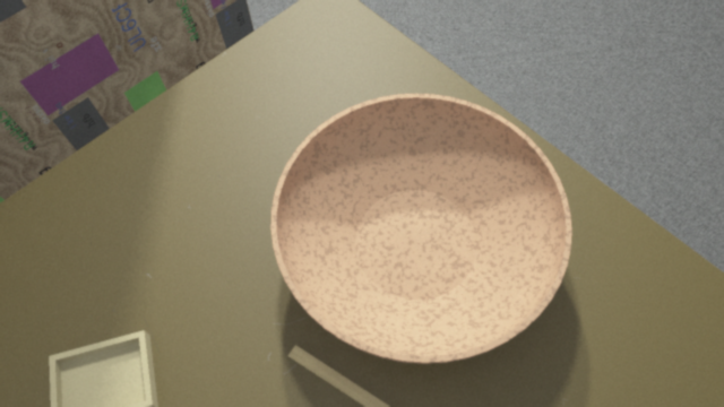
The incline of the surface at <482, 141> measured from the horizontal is 49°.
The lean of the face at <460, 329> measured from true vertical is 54°.
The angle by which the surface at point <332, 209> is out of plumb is 59°.
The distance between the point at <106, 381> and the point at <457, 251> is 296 mm.
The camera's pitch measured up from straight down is 28°.
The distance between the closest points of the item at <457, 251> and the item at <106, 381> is 122 mm.
